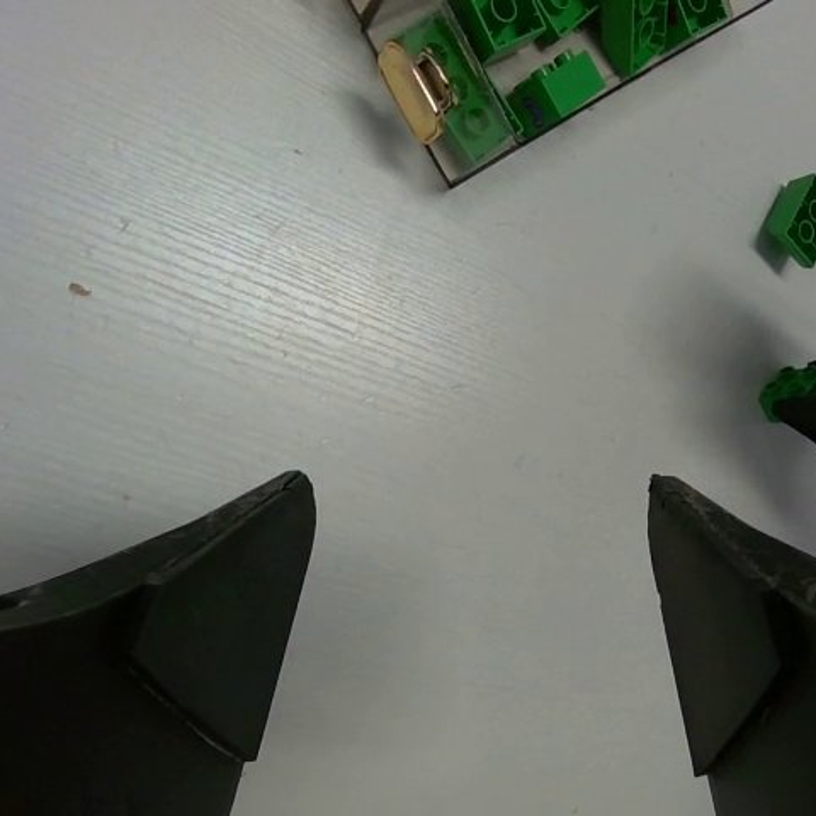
> Turn the picture a quarter turn clockwise: would the small gold latch at (419, 84) be below or above the green brick at (804, 213)?
above
> Cropping in from just one edge, from which edge, top or bottom, would the green brick at (804, 213) survive longer than the dark green lego at (558, 89)?
top
> Does moving the dark green lego at (558, 89) leftward, as the camera sees it, eat into the gap between it and the green brick at (804, 213)?
no
> If a grayscale depth render shows close things white and distant things black, which would be blacker, the green brick at (804, 213) or the small gold latch at (419, 84)?
the green brick
